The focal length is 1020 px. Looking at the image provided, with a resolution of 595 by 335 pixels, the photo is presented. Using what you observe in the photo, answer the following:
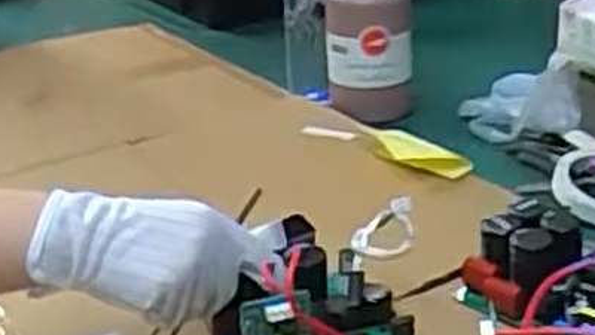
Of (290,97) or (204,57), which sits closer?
(290,97)

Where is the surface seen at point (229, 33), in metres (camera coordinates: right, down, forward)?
(-0.093, -0.185, 1.416)

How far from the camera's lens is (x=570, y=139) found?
95.0 centimetres

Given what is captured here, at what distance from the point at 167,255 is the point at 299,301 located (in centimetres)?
8.4

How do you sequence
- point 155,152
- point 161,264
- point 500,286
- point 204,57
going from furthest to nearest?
1. point 204,57
2. point 155,152
3. point 500,286
4. point 161,264

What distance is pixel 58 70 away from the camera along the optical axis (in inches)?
51.07

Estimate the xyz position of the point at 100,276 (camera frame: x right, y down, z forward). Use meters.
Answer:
(-0.118, 0.065, 0.623)

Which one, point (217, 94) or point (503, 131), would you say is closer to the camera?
point (503, 131)

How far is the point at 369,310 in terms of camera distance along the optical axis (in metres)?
0.690

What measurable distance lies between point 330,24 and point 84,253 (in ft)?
1.724

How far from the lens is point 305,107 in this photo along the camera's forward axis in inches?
43.47

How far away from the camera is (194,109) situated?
3.760 ft

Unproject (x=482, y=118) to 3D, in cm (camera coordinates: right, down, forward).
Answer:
(19.2, -5.1, 105.3)

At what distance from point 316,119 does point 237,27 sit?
413 mm

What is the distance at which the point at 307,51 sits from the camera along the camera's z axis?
1204mm

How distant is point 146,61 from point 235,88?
7.69 inches

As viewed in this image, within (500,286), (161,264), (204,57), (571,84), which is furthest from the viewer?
(204,57)

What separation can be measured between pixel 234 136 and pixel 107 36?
0.411 metres

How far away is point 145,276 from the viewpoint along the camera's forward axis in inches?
24.39

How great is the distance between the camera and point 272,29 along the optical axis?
1.405 meters

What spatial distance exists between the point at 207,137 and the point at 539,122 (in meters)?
0.350

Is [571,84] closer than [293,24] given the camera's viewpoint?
Yes

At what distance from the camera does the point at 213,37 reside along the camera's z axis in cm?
142.5
